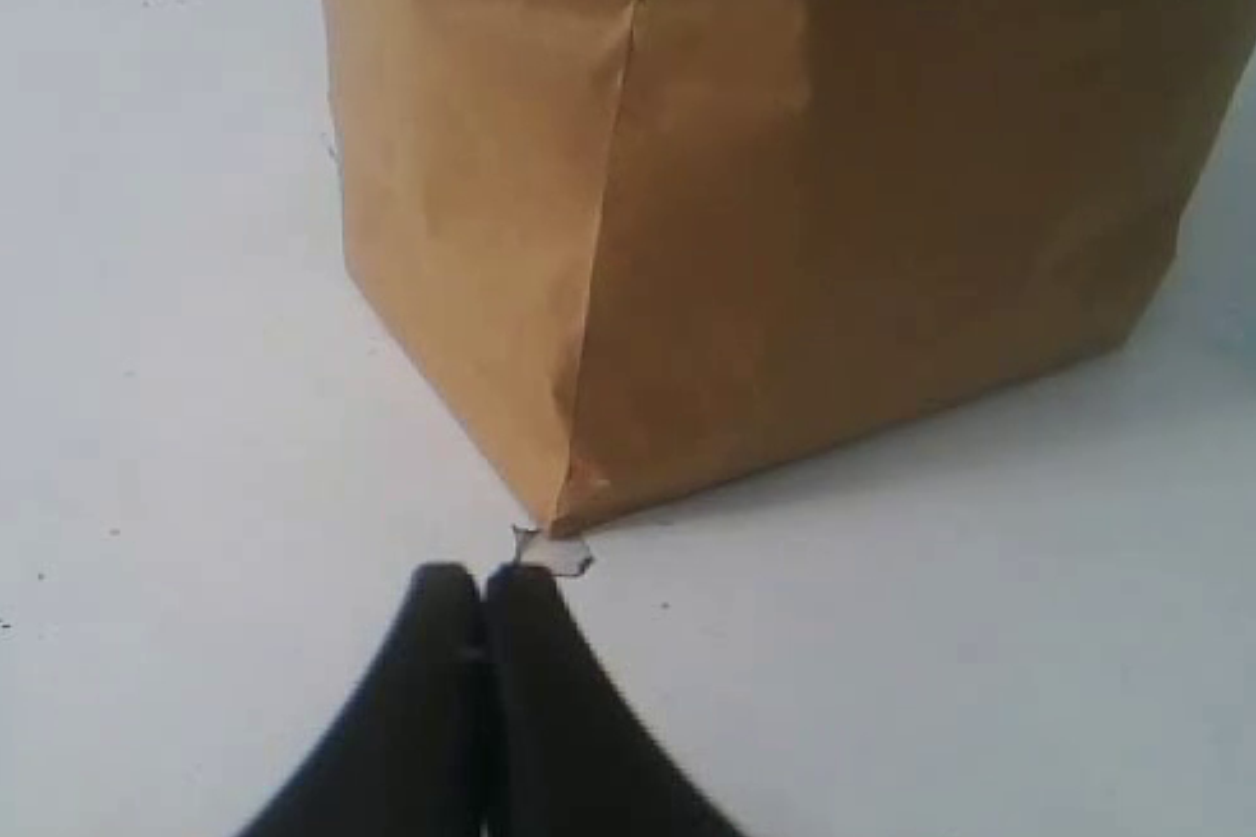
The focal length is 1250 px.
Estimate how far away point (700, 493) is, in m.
0.337
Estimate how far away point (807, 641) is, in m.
0.294
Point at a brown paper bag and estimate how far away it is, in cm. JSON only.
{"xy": [782, 98], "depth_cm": 24.9}
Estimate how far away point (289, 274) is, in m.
0.433
